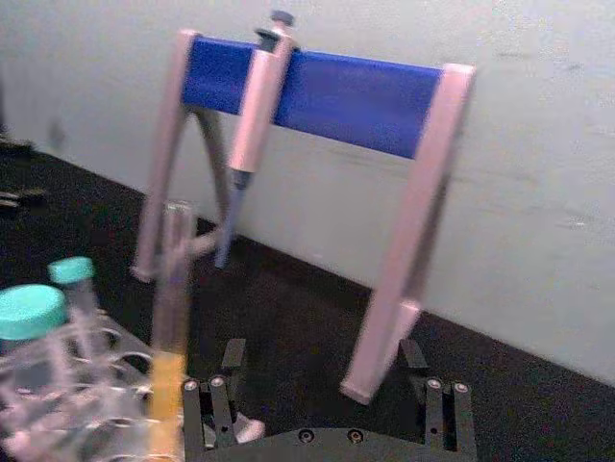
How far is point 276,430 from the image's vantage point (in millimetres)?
297

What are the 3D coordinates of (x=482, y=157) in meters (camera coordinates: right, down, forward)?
(0.179, -0.074, 0.379)

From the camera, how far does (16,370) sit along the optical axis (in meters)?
0.210

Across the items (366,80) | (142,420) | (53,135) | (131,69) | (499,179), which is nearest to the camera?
(142,420)

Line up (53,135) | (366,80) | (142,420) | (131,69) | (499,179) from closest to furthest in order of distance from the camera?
(142,420)
(366,80)
(499,179)
(131,69)
(53,135)

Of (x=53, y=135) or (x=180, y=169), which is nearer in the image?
(x=180, y=169)

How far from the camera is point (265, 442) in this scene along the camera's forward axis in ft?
0.320

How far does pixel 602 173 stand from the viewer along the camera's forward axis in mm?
335

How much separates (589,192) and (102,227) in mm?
589

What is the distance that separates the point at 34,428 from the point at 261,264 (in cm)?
31.7

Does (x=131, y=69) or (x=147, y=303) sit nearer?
(x=147, y=303)

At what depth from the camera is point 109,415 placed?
0.714ft

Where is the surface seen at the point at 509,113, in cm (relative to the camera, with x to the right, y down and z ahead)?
(19.4, -11.2, 35.5)

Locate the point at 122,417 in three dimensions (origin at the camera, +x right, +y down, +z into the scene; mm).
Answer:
(-105, 107, 217)

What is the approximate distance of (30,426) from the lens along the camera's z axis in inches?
8.54

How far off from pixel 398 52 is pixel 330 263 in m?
0.269

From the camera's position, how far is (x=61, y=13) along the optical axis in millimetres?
637

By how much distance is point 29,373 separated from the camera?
21.4 centimetres

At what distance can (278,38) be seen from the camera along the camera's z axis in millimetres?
306

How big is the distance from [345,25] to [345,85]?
0.474 feet

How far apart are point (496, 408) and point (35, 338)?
1.187 feet

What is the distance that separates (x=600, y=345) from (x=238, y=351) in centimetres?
40.2
